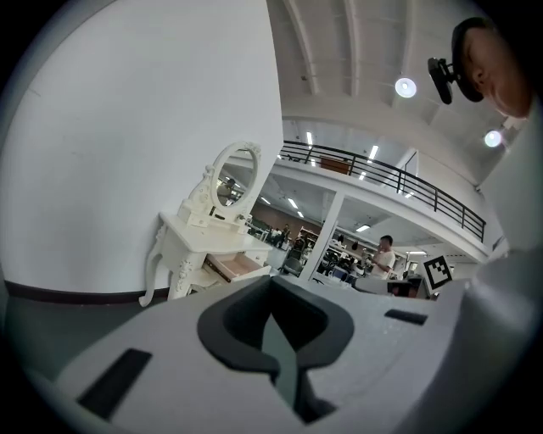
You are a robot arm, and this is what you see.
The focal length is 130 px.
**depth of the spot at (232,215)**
47.9 inches

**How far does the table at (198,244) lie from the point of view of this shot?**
21.1 inches

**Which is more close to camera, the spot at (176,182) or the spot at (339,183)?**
the spot at (176,182)

